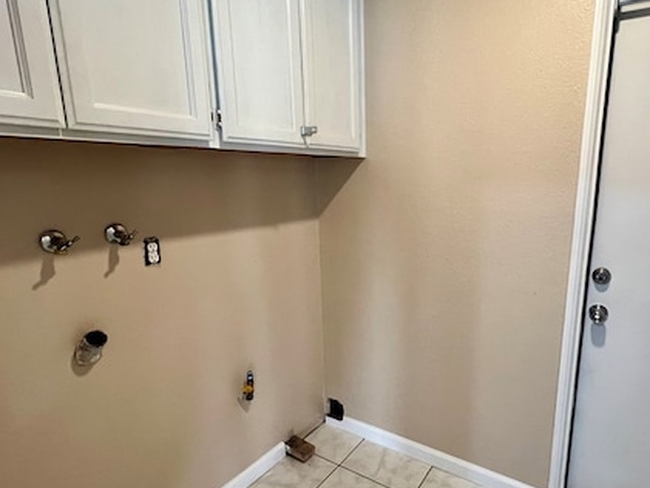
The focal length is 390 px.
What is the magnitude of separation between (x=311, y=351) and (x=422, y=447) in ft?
2.40

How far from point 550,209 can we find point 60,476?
1766 millimetres

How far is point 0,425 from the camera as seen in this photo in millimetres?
1149

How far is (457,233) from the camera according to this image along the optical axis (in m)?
1.53

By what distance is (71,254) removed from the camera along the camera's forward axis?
48.6 inches

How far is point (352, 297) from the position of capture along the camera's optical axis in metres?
1.95

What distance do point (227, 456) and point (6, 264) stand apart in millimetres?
1110

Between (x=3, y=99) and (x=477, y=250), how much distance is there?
1.40 meters

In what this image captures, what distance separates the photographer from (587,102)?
3.83 feet

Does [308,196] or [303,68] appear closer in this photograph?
[303,68]

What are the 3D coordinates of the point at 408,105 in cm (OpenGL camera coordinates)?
(35, 56, -158)

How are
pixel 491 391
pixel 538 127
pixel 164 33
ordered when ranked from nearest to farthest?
pixel 164 33, pixel 538 127, pixel 491 391

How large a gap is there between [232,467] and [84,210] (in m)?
1.21

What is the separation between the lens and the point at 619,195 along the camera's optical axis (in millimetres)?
1220

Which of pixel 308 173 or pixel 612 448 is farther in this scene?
pixel 308 173

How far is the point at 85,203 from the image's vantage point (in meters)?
1.25

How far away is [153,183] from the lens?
54.9 inches

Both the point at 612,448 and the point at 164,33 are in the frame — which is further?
the point at 612,448

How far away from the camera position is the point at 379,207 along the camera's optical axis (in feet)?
5.75

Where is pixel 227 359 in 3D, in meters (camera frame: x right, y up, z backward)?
(-0.38, -0.48, -1.68)

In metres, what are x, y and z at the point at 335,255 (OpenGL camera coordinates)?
(0.07, -0.06, -1.97)

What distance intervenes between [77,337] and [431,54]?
1.53 metres

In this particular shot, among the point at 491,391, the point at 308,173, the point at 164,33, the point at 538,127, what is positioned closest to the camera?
the point at 164,33
